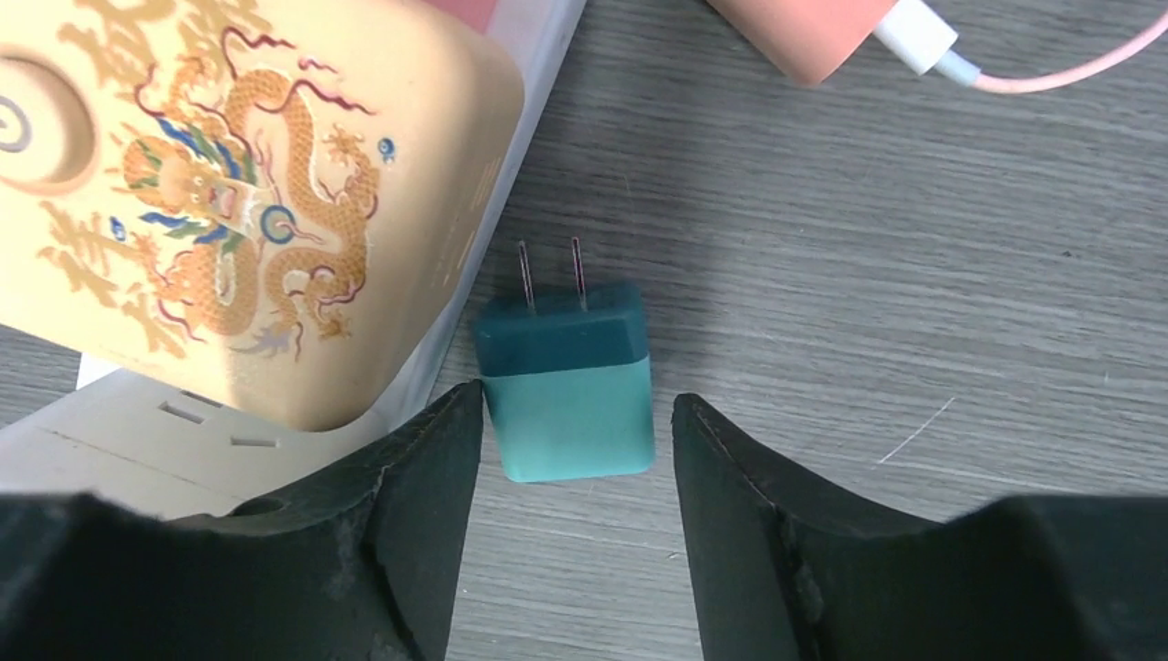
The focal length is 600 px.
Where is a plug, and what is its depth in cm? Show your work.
Position in the image: (561, 340)
Opposite edges: (479, 366), (647, 352)
Size in the image = √((647 - 479)² + (366 - 352)²) = 169 px
Actual size ≈ 4.0 cm
Distance from the camera = focal length · actual size / size in the image = 600 · 4.0 / 169 = 14.2 cm
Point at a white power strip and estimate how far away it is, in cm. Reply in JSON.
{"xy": [131, 441], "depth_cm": 10.0}
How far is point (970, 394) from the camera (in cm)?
16.7
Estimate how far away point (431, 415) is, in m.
0.117
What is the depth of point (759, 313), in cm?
16.2
